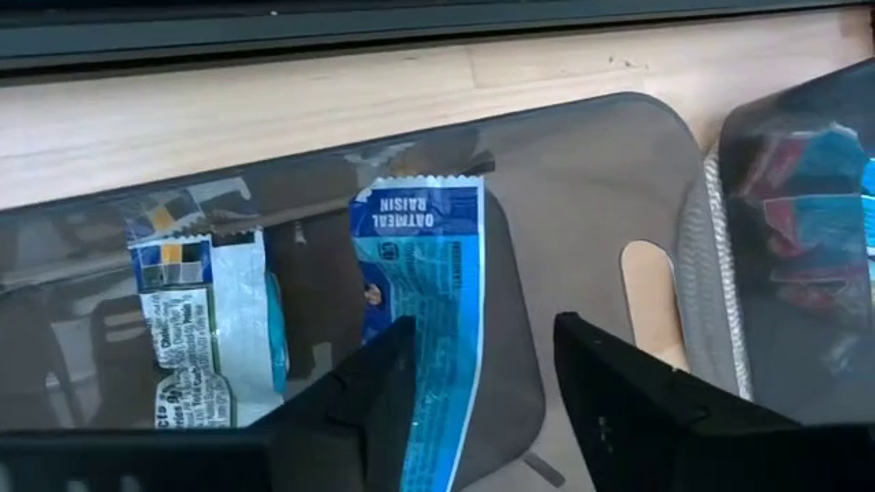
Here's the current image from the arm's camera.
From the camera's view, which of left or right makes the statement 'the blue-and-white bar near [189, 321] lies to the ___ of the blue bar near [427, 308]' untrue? Right
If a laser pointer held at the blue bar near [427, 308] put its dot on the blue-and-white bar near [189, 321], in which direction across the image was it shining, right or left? Left
